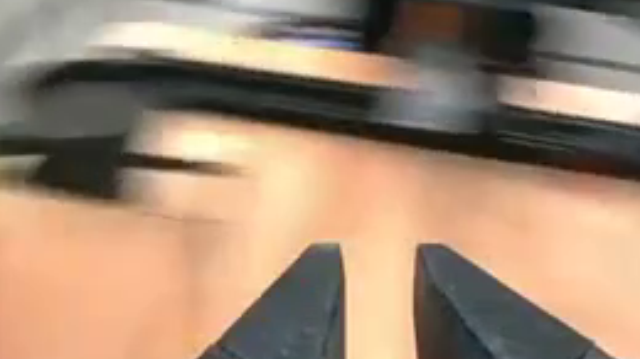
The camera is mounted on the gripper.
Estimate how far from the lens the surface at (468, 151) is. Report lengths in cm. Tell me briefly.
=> The surface at (468, 151) lies at roughly 74.4 cm from the camera.
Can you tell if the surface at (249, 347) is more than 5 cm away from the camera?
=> Yes
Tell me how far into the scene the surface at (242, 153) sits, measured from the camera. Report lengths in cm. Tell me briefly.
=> Measured from the camera, the surface at (242, 153) is 70.7 cm away.
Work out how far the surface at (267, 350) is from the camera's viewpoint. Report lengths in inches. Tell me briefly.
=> The camera is separated from the surface at (267, 350) by 2.9 in.
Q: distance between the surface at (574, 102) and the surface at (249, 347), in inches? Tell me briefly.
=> Between the surface at (574, 102) and the surface at (249, 347), the distance is 30.2 in.
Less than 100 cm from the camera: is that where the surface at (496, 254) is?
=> Yes
